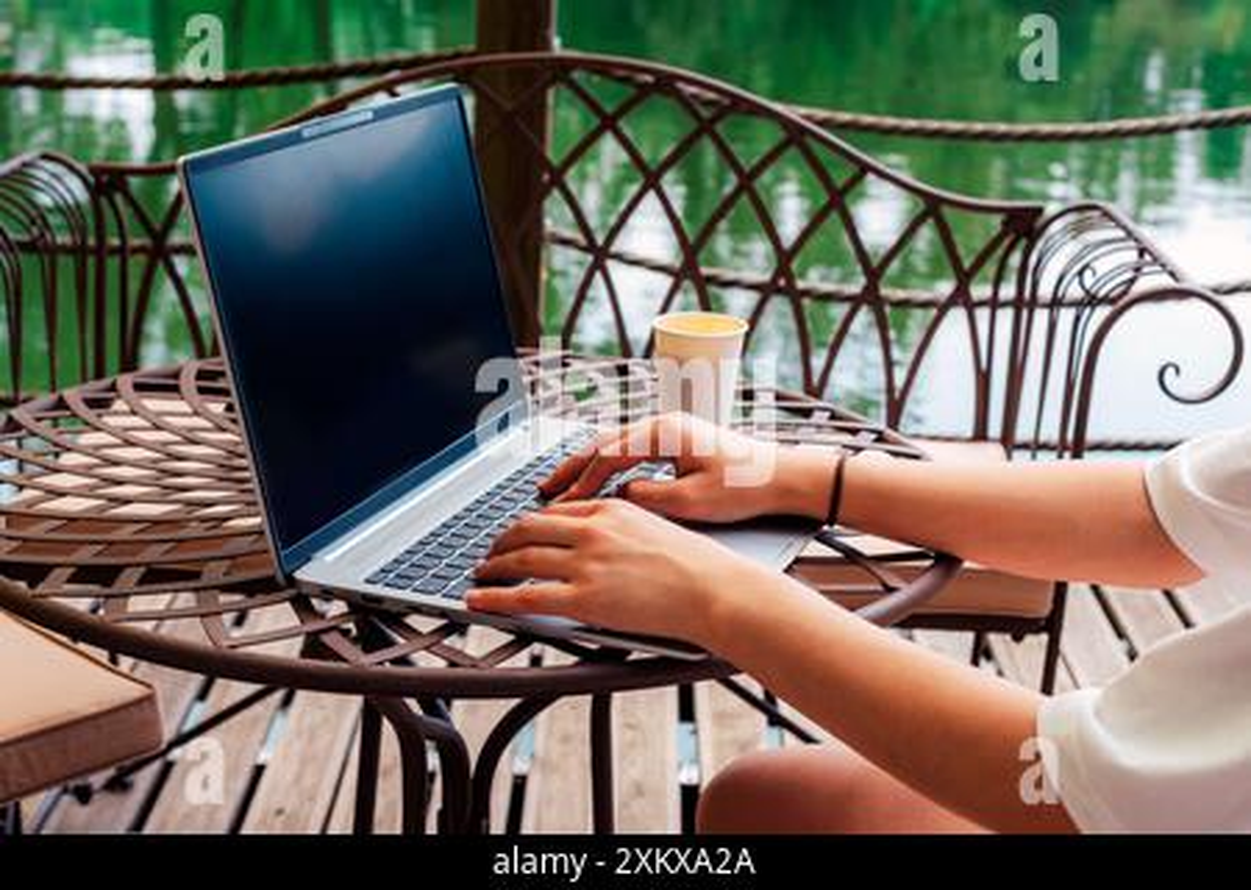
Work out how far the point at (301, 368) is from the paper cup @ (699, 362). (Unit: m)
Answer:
0.4 meters
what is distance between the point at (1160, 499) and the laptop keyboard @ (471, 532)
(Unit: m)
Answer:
0.5 meters
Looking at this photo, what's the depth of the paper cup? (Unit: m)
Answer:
1.9 meters
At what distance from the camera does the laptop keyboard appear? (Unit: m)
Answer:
1.7 meters
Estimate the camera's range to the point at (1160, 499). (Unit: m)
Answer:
1.7 meters
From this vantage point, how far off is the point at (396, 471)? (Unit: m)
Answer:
1.8 meters
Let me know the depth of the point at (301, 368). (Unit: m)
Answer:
1.7 meters
